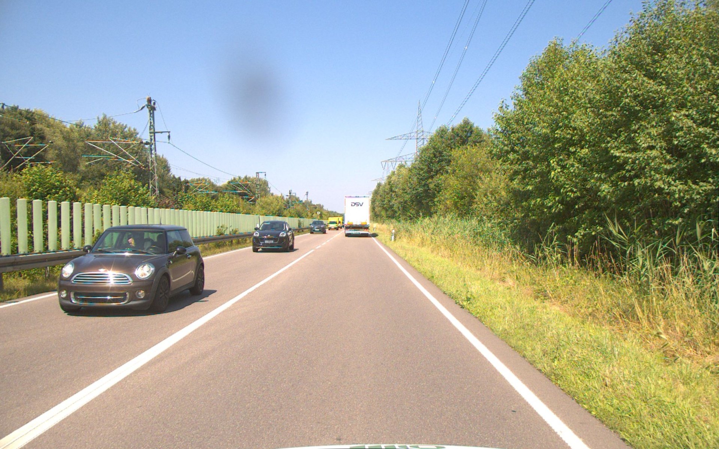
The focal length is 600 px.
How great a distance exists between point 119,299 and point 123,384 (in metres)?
5.24

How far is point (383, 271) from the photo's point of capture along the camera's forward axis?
19087 mm

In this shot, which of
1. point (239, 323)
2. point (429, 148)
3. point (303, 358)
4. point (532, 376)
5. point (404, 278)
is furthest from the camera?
point (429, 148)

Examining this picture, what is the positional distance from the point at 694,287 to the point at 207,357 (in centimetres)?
635

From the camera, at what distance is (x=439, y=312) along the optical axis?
10.5 meters

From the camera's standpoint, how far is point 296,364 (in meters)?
6.52

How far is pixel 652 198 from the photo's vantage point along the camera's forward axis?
12740mm

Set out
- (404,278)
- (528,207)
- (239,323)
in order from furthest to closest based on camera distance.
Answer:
1. (528,207)
2. (404,278)
3. (239,323)

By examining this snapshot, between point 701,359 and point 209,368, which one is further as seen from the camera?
point 701,359

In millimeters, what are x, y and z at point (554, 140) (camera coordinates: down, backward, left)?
(-2479, -19640, -6143)

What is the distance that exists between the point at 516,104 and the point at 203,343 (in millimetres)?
17296

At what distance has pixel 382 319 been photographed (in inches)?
376

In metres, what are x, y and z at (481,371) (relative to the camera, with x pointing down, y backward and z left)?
(1.50, -6.29, -1.21)

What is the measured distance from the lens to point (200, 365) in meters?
6.46

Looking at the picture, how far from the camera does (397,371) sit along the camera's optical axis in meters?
6.49

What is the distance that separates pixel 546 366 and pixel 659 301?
124 inches

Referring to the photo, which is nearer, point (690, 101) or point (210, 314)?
point (210, 314)

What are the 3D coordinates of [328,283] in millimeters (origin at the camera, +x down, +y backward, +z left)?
(1514, -15226, 928)

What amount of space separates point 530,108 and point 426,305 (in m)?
9.91

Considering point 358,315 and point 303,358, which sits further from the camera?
point 358,315

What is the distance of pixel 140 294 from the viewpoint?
34.8 feet

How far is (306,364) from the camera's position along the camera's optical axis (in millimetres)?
6552

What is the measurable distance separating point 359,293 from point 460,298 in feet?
7.67
